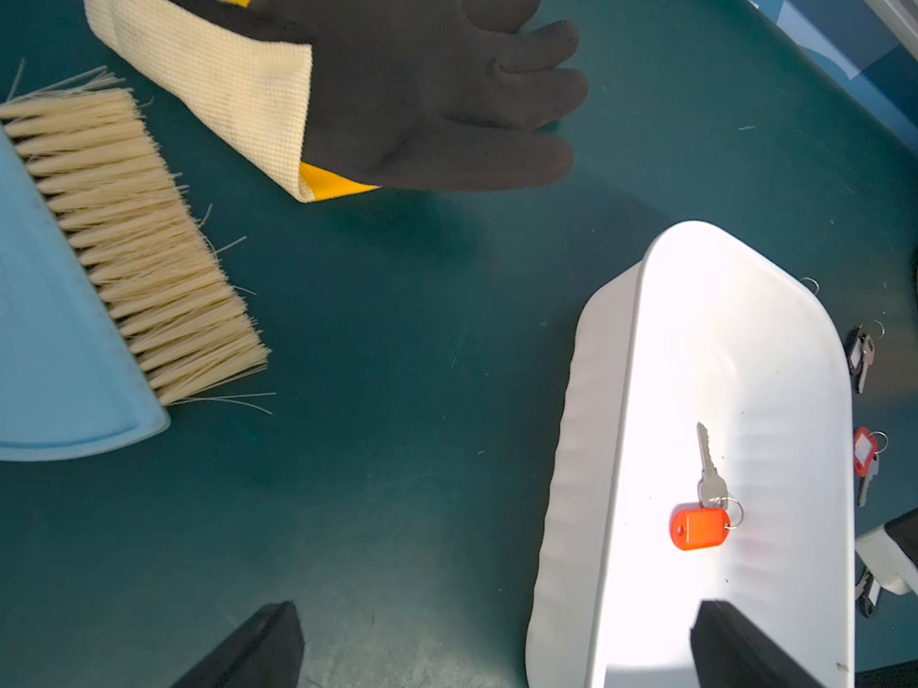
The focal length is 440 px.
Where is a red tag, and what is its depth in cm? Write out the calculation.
Location: (865, 447)
Edges: (865, 428), (865, 476)
Size in the image = 476 − 428 = 48 px
Physical size ≈ 3.7 cm
Depth = focal length × physical size ÷ size in the image = 440 × 3.7 ÷ 48 = 33.9 cm
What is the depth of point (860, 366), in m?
0.369
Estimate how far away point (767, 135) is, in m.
0.352
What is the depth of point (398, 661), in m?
0.178
